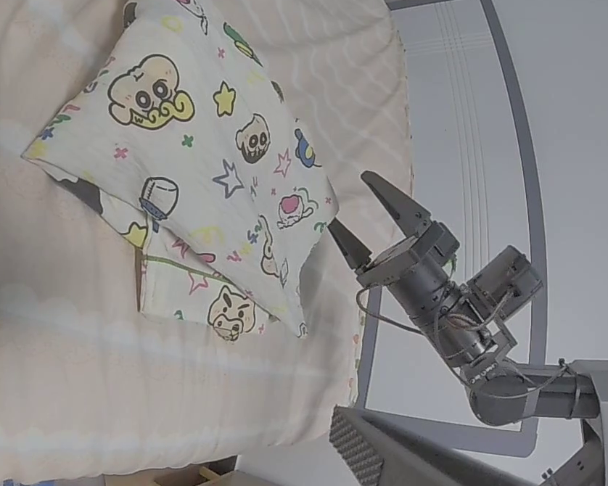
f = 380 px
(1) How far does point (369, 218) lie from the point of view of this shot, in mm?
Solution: 775 mm
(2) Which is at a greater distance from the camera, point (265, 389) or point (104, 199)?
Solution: point (265, 389)
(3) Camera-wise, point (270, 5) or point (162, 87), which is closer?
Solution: point (162, 87)
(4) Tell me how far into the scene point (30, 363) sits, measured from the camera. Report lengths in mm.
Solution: 152 mm
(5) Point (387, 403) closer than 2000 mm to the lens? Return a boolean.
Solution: true
